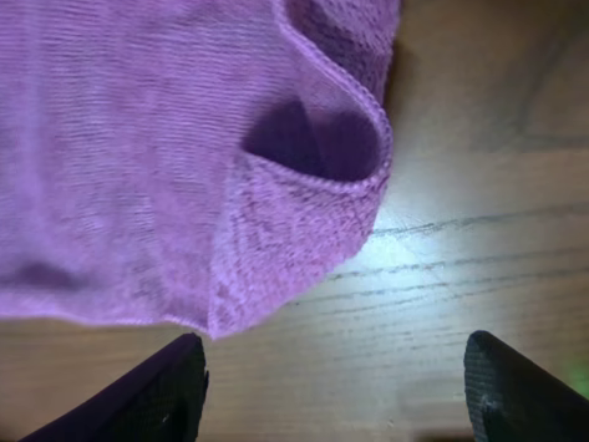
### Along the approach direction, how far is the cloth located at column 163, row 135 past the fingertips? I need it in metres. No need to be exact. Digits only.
0.09

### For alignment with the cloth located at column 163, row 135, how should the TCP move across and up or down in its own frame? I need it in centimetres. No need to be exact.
7 left, 3 up

